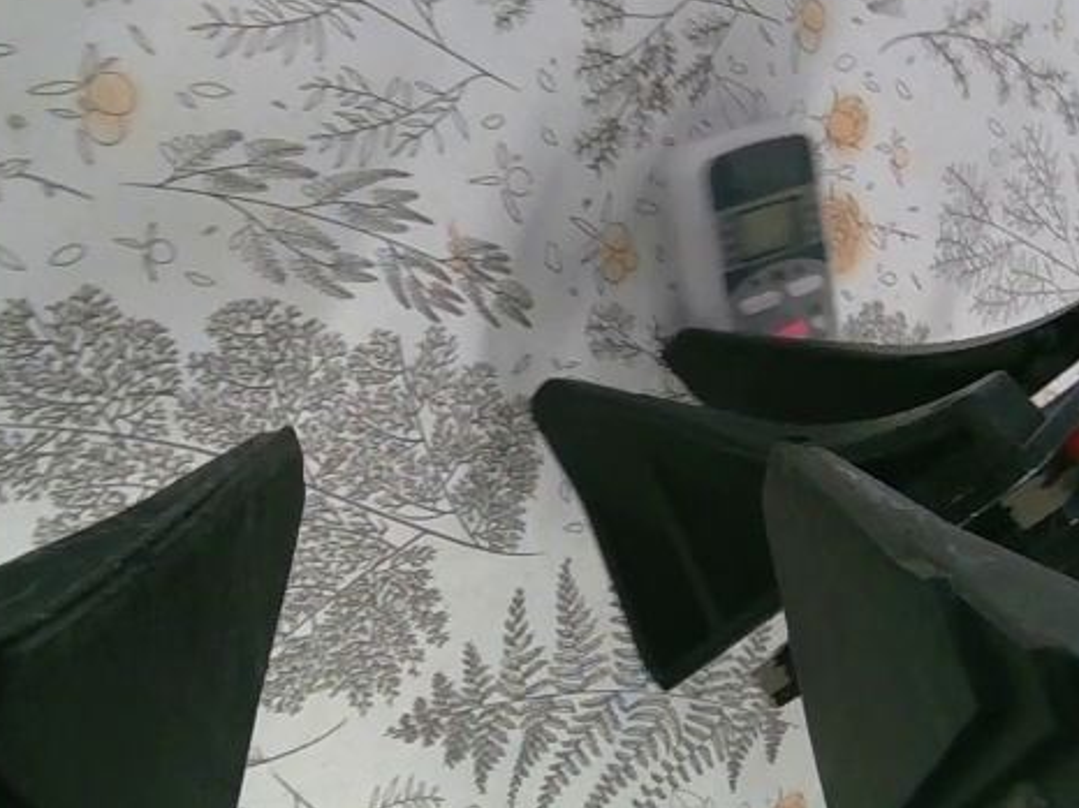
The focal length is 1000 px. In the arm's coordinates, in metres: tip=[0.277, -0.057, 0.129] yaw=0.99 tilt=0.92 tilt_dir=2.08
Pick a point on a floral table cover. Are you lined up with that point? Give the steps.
Floral table cover: pixel (130, 103)
Where the gripper would land if lowered straight down: (289, 381)
Gap right in the picture ≈ -0.036 m
Gap up in the picture ≈ 0.065 m
Picture right, in the arm's axes = (cos(yaw), sin(yaw)) = (cos(0.99), sin(0.99)) = (0.549, 0.836)
Picture up, in the arm's axes = (-sin(yaw), cos(yaw)) = (-0.836, 0.549)
Move = gap right * picture right + gap up * picture up = -0.036 * (0.549, 0.836) + 0.065 * (-0.836, 0.549) = (-0.074, 0.006) m
Target = tip + move = (0.277, -0.057) + (-0.074, 0.006) = (0.203, -0.051) m
Length of the move = sqrt((-0.074)^2 + 0.006^2) = 0.074 m
Lined up (within 0.02 m)? 0.074 >= 0.02, so no
